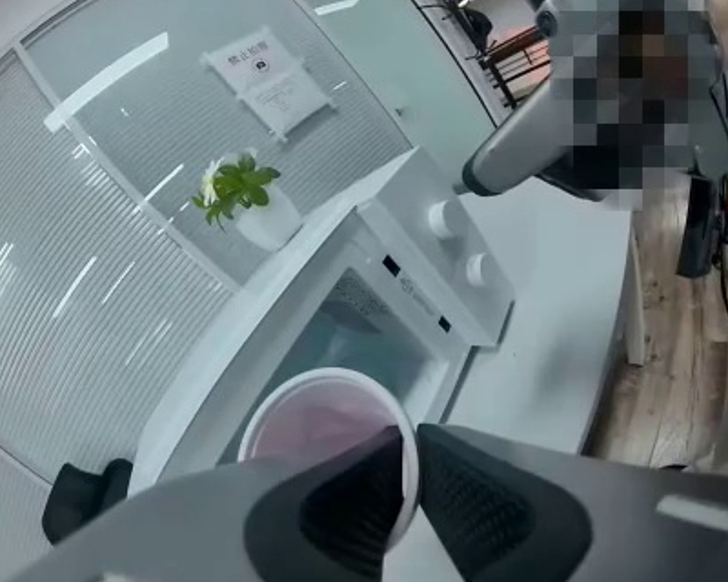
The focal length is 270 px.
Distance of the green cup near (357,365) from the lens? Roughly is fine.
I don't see any green cup in this image.
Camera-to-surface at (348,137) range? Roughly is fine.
119 cm
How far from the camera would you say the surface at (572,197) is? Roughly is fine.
40 cm
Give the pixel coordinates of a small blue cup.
I can't tell, because I don't see any small blue cup.
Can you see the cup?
Yes
